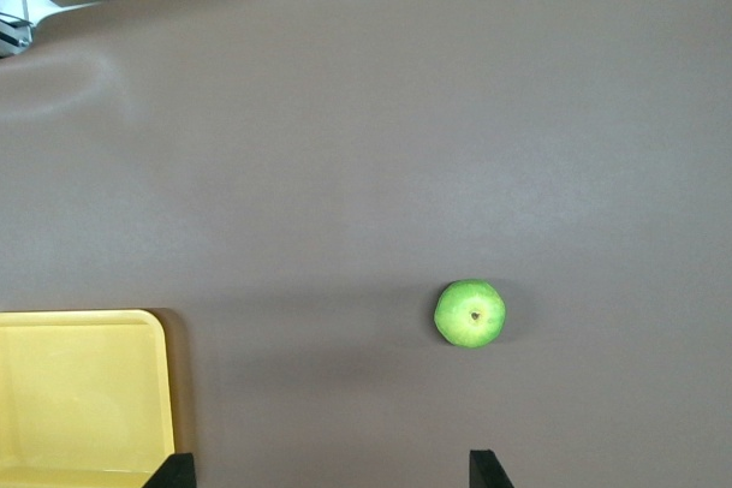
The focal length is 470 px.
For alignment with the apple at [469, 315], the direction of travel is right.
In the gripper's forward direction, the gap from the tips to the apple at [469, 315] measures 13 in.
